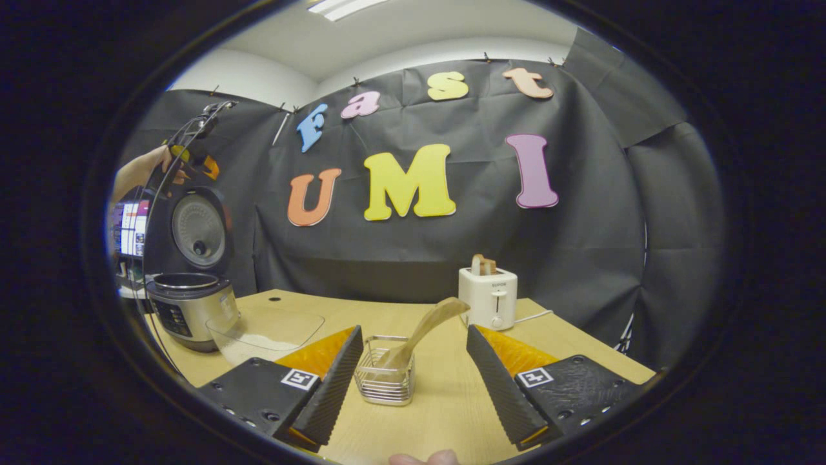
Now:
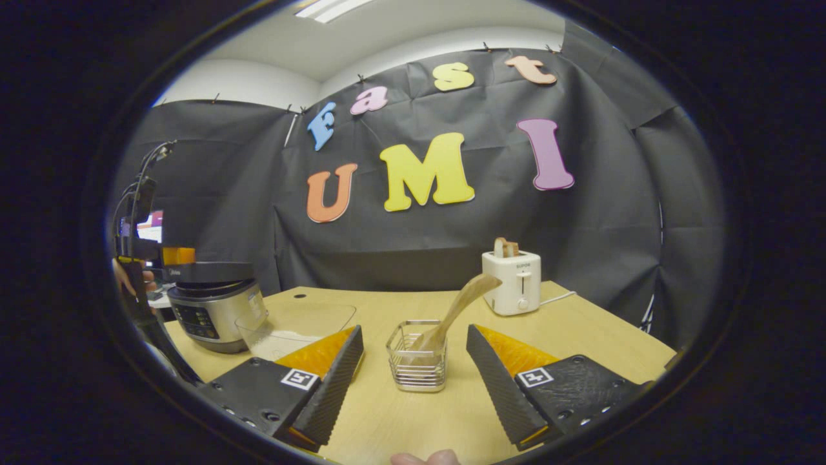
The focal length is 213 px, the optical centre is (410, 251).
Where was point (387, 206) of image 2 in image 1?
[367, 215]
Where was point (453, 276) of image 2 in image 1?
[429, 290]
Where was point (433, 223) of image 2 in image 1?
[412, 235]
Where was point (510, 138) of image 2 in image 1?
[497, 153]
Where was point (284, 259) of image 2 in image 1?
[261, 261]
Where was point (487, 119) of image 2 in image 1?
[476, 132]
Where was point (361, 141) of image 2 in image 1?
[347, 146]
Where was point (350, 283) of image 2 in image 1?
[324, 290]
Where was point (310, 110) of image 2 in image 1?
[302, 110]
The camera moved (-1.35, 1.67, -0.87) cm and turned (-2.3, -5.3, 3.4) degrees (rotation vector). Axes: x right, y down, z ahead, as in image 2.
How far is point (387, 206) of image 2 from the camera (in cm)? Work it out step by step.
Match in image 1: (367, 215)
Lens distortion: small
With the camera's turn undone = (367, 215) rotated by (2.3, 5.3, -3.4) degrees = (385, 209)
Parallax in y = 209 - 206 = 3 px, too small to triangulate
Estimated depth ~ 81.7 cm
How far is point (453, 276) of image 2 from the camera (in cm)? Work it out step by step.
Match in image 1: (429, 290)
Lens distortion: small
With the camera's turn undone = (429, 290) rotated by (2.3, 5.3, -3.4) degrees = (451, 280)
Parallax in y = 280 - 276 = 4 px, too small to triangulate
Estimated depth ~ 75.3 cm
